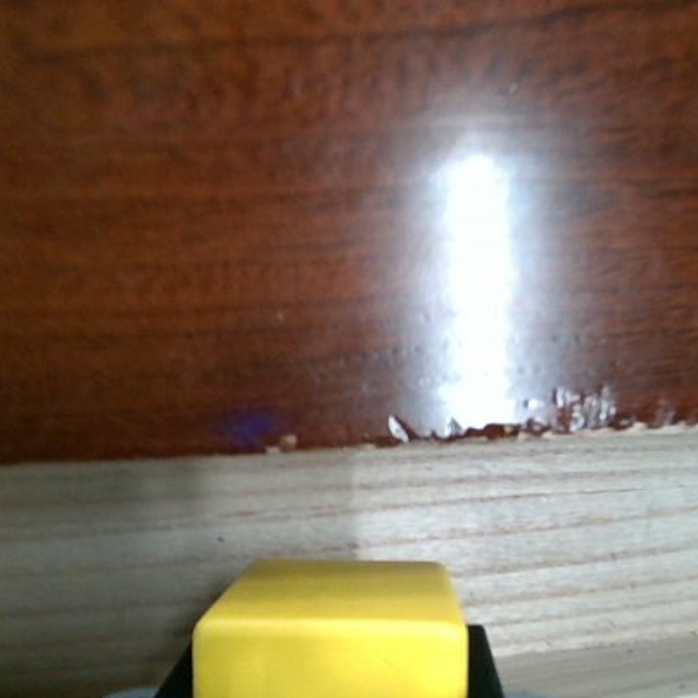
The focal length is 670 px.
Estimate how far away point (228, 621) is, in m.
0.122
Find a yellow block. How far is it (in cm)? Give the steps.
Pixel: (330, 664)
Edge pixels: (196, 695), (465, 695)
Size in the image = 465 − 196 = 269 px
Physical size ≈ 4.9 cm
Depth = focal length × physical size ÷ size in the image = 670 × 4.9 ÷ 269 = 12.2 cm
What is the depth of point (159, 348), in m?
0.121
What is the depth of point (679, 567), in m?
0.239
